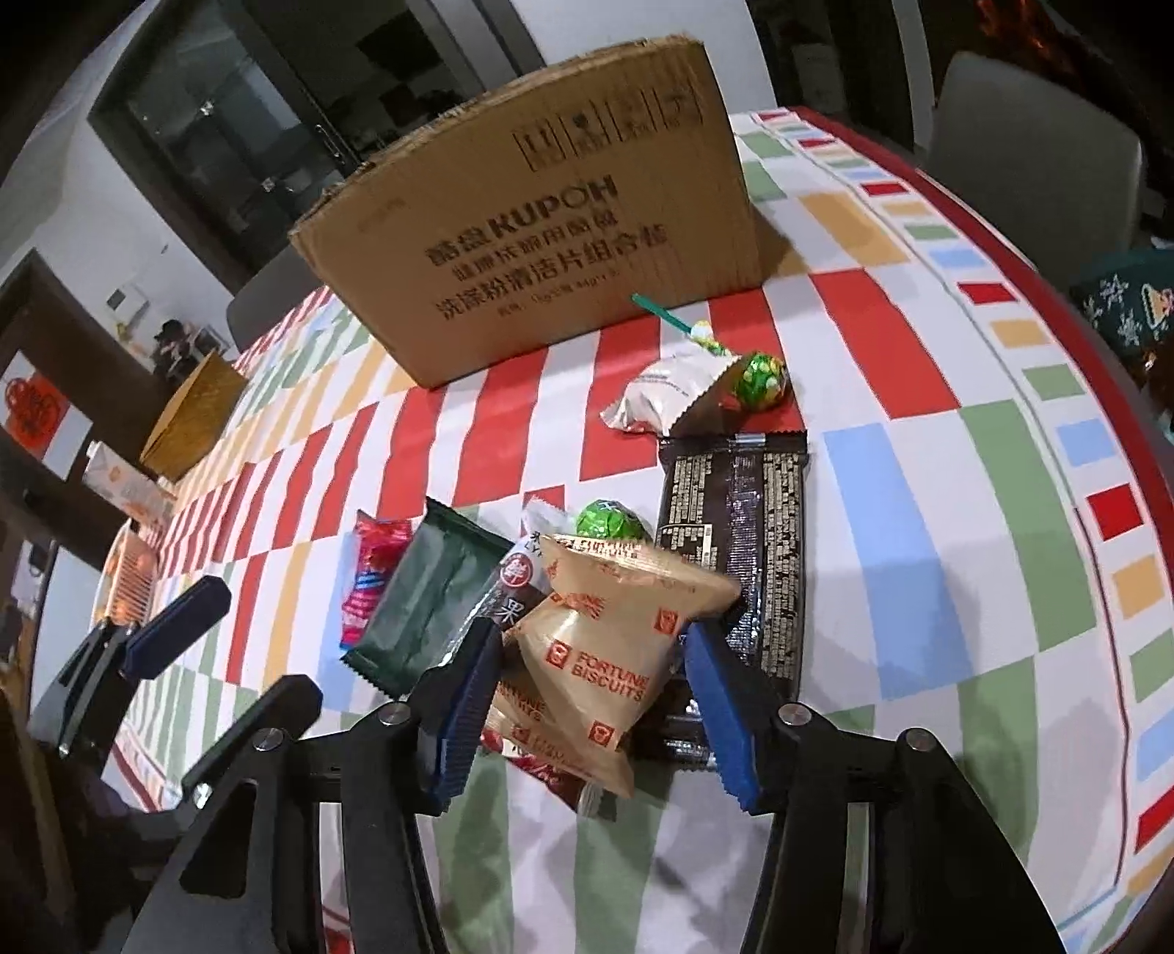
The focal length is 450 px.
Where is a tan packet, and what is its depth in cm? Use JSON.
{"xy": [596, 643], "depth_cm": 11.4}
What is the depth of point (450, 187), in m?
0.17
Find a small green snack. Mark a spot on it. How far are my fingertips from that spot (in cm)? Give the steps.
Where the fingertips would meet: at (597, 630), depth ~ 12.9 cm
Small green snack: at (605, 518), depth ~ 16.5 cm
Ahead = object depth - fingertip depth = 16.5 - 12.9 = 3.6 cm
Right of the fingertips ~ 0.3 cm
Down from the fingertips ~ -3.2 cm
Total distance = sqrt(ahead**2 + right**2 + down**2) = sqrt(3.6**2 + 0.3**2 + (-3.2)**2) = 4.8 cm
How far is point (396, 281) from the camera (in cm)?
21.2
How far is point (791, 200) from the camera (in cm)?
26.8
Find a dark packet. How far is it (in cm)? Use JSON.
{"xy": [731, 501], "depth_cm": 15.9}
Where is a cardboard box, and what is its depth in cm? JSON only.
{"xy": [507, 230], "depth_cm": 19.3}
